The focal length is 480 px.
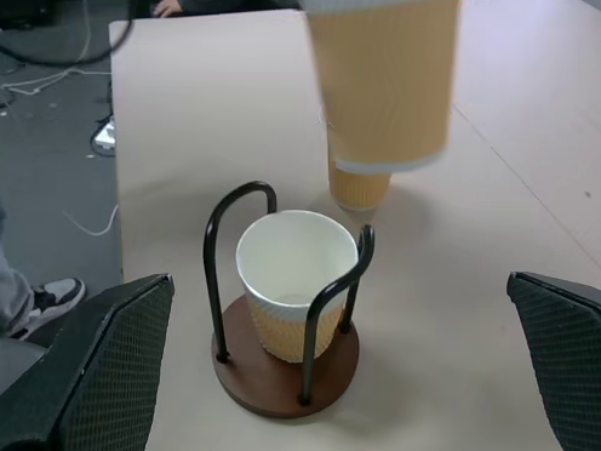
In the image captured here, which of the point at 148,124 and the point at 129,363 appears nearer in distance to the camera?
the point at 129,363

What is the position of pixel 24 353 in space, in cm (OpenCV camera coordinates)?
(-26.2, 12.2, 44.3)

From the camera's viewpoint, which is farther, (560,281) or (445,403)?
(445,403)

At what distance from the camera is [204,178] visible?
1.539 ft

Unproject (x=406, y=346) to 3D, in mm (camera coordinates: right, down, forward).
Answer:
(78, 89, 350)

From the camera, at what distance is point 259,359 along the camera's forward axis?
0.327m

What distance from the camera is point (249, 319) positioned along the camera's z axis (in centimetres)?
34.9

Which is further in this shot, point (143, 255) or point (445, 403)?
point (143, 255)

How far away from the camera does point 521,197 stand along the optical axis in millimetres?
476

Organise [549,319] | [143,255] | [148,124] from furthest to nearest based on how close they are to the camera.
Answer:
[148,124], [143,255], [549,319]

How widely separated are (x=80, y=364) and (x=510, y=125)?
584 millimetres

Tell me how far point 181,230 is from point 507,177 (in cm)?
33.1

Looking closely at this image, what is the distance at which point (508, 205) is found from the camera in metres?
0.466

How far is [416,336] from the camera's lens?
356 millimetres

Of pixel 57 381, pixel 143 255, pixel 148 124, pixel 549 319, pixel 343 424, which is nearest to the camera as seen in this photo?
pixel 57 381

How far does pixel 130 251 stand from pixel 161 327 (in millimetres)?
326

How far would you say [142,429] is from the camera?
0.081 meters

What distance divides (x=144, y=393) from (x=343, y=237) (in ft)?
0.687

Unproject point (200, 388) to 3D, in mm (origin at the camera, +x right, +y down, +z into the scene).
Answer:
(-67, 110, 318)

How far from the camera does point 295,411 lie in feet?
0.993

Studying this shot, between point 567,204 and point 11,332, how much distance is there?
1086mm

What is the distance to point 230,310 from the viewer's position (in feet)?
1.159

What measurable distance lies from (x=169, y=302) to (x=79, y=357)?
0.034m
